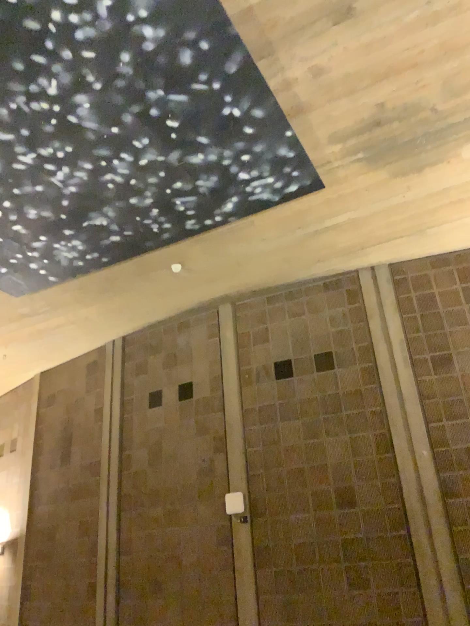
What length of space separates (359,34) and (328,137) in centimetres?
93

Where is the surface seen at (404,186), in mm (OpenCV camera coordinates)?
(1598, -1135, 4926)

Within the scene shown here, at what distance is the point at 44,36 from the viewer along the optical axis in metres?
3.26

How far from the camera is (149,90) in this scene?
12.1 ft

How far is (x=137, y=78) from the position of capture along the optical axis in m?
3.58

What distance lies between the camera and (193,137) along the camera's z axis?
13.5 feet

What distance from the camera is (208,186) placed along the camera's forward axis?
475 cm

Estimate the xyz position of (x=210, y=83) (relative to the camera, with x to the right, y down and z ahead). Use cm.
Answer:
(-16, -156, 366)

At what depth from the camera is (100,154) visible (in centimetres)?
421

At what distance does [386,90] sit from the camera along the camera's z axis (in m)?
3.90

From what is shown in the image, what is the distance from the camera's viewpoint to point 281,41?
11.4ft

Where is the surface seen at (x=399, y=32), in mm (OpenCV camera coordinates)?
(1096, -1826, 3479)

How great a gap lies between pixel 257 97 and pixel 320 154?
91cm

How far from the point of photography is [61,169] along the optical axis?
432 centimetres
